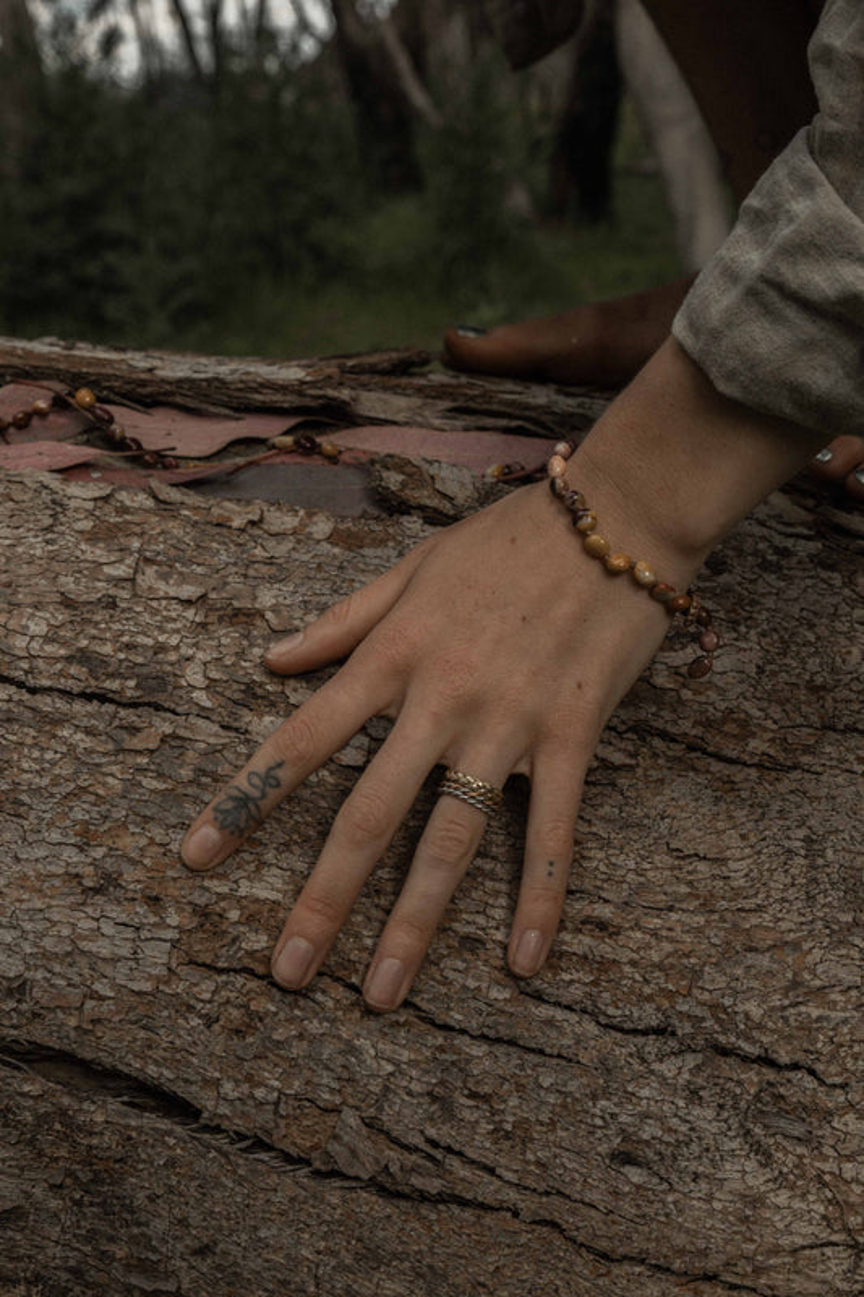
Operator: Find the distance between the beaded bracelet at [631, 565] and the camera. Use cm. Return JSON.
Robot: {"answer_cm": 43.0}
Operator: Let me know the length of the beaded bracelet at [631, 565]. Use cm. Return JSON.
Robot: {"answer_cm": 7.3}
